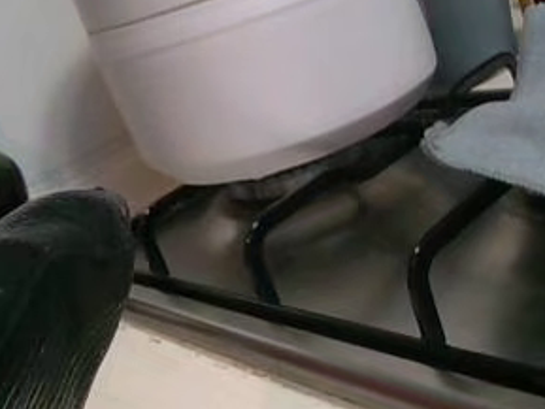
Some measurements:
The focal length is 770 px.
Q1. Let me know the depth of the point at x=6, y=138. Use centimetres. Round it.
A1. The z-distance from the camera to the point at x=6, y=138 is 53 centimetres.

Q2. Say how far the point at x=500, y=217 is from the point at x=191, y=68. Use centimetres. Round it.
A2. Taking depth into account, the point at x=500, y=217 and the point at x=191, y=68 are 16 centimetres apart.

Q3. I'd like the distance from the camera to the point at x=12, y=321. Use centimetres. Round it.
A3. The camera sees the point at x=12, y=321 at a depth of 7 centimetres.

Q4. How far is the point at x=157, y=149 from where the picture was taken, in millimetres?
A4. The depth of the point at x=157, y=149 is 411 millimetres.

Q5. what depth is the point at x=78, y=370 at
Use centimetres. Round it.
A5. In camera coordinates, the point at x=78, y=370 has a depth of 8 centimetres.

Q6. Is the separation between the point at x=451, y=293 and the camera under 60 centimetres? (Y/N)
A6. Y

